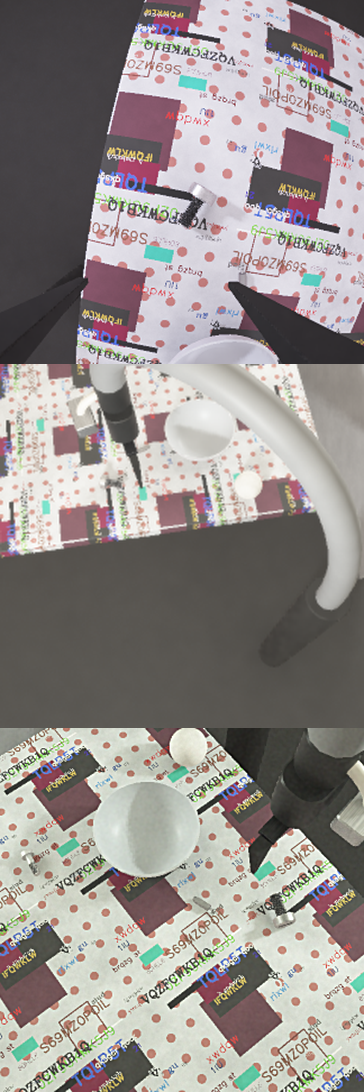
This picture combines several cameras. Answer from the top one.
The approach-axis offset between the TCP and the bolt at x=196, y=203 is 0.09 m.
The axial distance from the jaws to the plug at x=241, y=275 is 0.10 m.
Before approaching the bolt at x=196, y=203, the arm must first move 0.04 m to the right and 0.06 m up.
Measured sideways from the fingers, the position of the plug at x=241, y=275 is 0.10 m to the right.
